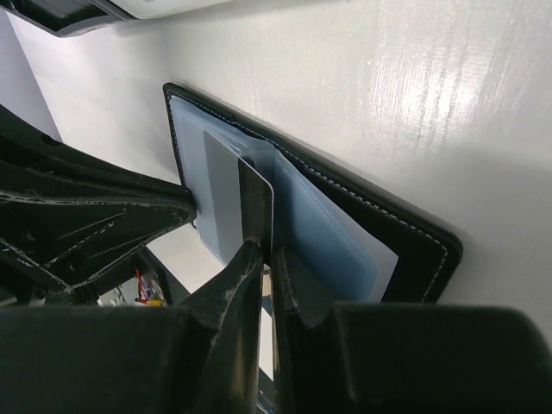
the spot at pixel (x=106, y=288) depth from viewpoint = 44 centimetres
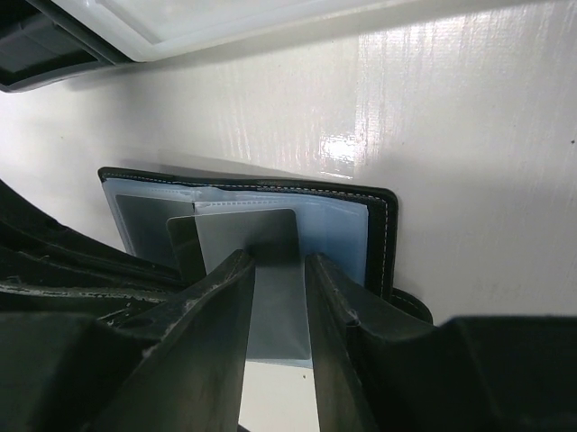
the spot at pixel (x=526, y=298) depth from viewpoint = 11 centimetres
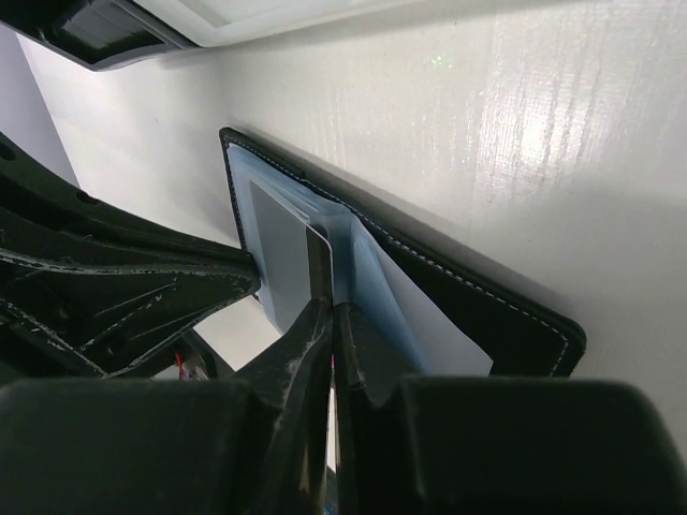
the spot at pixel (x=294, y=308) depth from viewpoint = 18 centimetres
